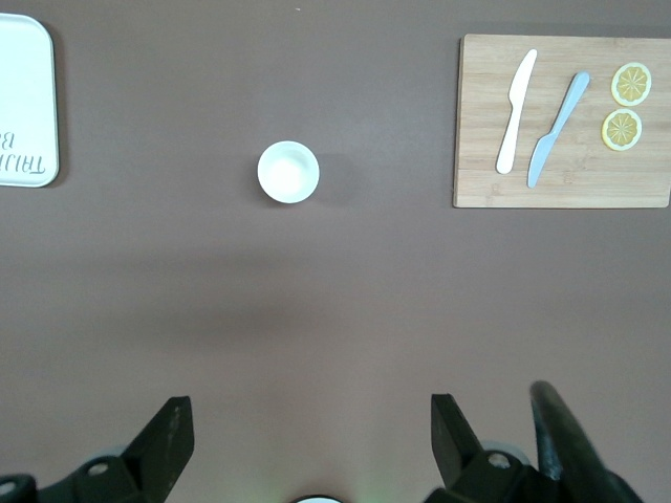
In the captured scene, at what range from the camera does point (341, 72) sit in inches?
22.31

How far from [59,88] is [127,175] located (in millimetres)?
143

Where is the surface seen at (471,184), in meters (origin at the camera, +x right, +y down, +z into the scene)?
(0.194, -0.099, 0.589)

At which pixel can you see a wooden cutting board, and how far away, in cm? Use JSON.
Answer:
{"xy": [587, 152], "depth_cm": 59.1}

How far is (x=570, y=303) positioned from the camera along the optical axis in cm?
63.8

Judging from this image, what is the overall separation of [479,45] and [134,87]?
480 mm

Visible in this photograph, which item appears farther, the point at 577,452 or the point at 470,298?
the point at 470,298

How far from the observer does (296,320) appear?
0.619 metres

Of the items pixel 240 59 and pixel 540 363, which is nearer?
pixel 240 59

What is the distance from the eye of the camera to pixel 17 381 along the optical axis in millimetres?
611

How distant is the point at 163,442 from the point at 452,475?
0.090m

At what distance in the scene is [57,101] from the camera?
552 millimetres

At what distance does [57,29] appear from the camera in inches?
21.18

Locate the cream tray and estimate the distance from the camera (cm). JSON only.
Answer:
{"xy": [21, 100], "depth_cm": 54.7}

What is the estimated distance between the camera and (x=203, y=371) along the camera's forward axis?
0.624 m

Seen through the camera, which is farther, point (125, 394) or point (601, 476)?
point (125, 394)

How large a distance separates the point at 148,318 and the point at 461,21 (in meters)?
0.625

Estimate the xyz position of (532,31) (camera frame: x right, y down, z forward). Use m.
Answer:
(0.276, -0.314, 0.570)

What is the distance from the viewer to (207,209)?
58.6cm
